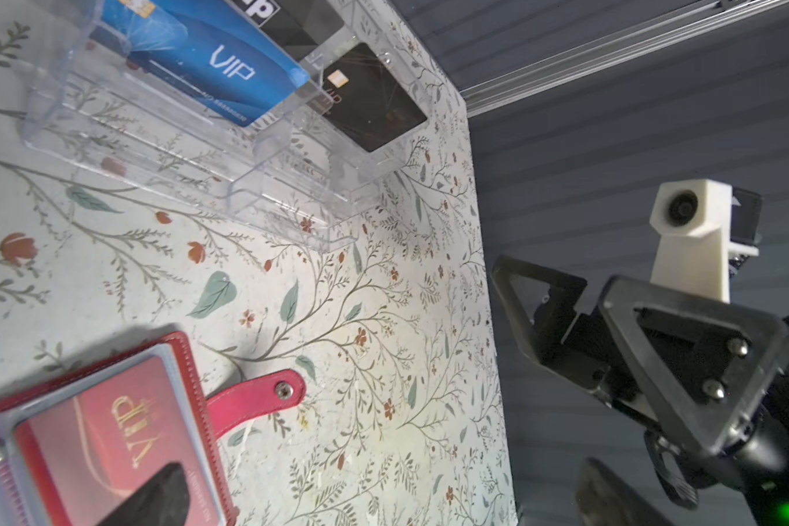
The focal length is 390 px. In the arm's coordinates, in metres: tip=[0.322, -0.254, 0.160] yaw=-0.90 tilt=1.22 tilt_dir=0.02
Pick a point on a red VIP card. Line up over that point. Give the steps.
Red VIP card: pixel (94, 446)
Spot straight below the gripper: (107, 457)
Error right in the image ≈ -0.005 m
Error up in the image ≈ 0.004 m
Image right, in the arm's axes = (cos(yaw), sin(yaw)) = (cos(-0.90), sin(-0.90)) = (0.622, -0.783)
Image up, in the arm's axes = (-sin(yaw), cos(yaw)) = (0.783, 0.622)
Move = error right × image right + error up × image up = -0.005 × (0.622, -0.783) + 0.004 × (0.783, 0.622) = (0.000, 0.006) m
Target = tip + move = (0.322, -0.254) + (0.000, 0.006) = (0.322, -0.248) m
Length of the move = √(0.000² + 0.006²) = 0.006 m
Lined up before moving (within 0.02 m)? 0.006 < 0.02, so yes
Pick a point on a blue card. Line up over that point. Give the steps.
Blue card: pixel (195, 42)
Spot straight below the gripper: (107, 457)
Error right in the image ≈ -0.022 m (measured in the arm's xy plane; from this camera angle, the point appears right of the landing spot)
Error up in the image ≈ 0.162 m
Image right, in the arm's axes = (cos(yaw), sin(yaw)) = (cos(-0.90), sin(-0.90)) = (0.622, -0.783)
Image up, in the arm's axes = (-sin(yaw), cos(yaw)) = (0.783, 0.622)
Move = error right × image right + error up × image up = -0.022 × (0.622, -0.783) + 0.162 × (0.783, 0.622) = (0.113, 0.118) m
Target = tip + move = (0.322, -0.254) + (0.113, 0.118) = (0.435, -0.136) m
Length of the move = √(0.113² + 0.118²) = 0.163 m
Lined up before moving (within 0.02 m)? 0.163 ≥ 0.02, so no
